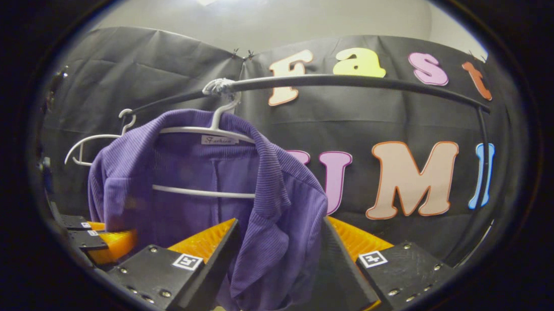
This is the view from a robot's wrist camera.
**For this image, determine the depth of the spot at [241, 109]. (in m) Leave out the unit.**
0.908

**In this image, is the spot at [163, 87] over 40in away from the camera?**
Nope.

